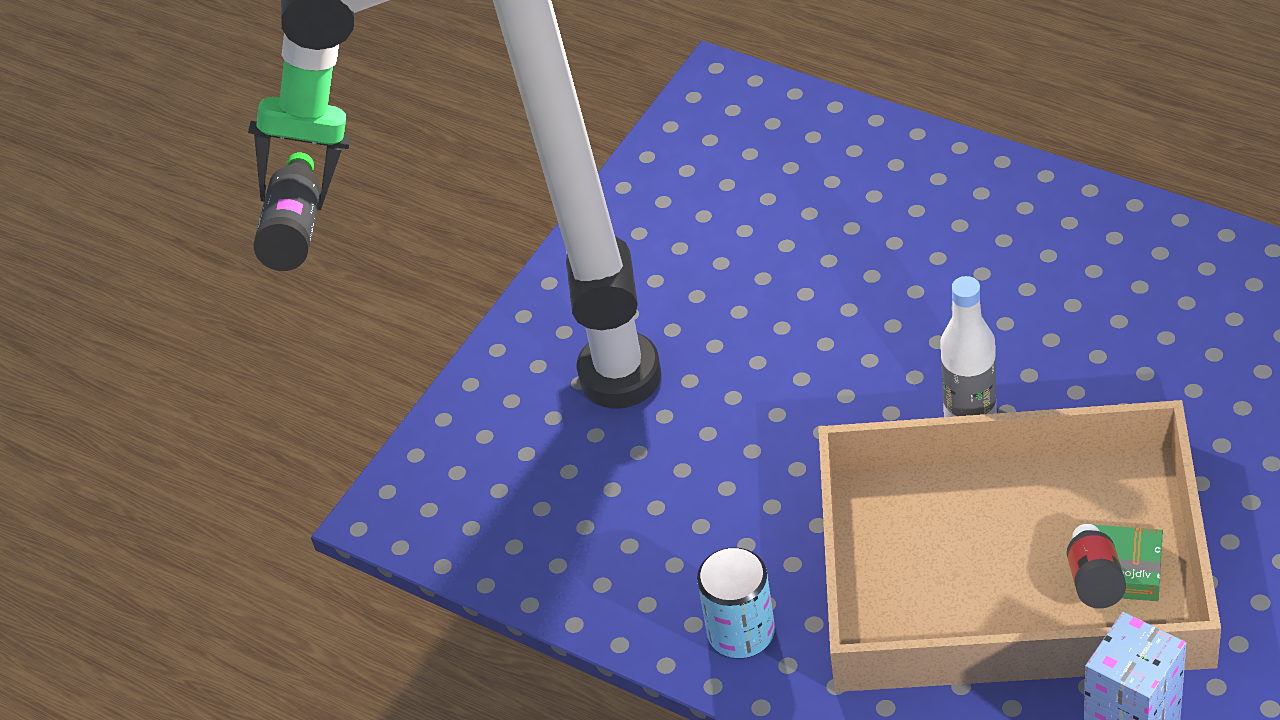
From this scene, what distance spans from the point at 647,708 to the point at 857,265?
79.0 cm

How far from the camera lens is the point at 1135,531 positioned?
272.7 cm

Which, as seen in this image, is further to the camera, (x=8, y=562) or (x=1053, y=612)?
(x=8, y=562)

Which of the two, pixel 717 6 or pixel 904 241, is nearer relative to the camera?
pixel 904 241

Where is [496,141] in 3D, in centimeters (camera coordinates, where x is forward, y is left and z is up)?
(426.3, 24.2, 36.8)

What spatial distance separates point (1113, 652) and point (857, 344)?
65.7 cm

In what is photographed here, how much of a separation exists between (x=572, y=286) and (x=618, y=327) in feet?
0.27

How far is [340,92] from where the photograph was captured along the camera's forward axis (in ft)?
14.39

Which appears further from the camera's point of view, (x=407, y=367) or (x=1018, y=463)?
(x=407, y=367)

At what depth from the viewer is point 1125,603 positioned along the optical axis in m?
2.71

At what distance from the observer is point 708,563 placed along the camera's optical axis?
2.68 meters

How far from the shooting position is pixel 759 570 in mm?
2662

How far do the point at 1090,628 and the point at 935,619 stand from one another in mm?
164

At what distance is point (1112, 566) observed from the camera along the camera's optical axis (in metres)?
2.61

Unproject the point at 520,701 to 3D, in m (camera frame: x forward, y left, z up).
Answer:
(3.546, 0.167, -0.479)

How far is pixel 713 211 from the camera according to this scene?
124.04 inches

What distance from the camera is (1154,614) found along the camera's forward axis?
8.840ft

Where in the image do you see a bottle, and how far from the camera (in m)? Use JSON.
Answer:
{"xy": [288, 215], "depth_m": 2.643}
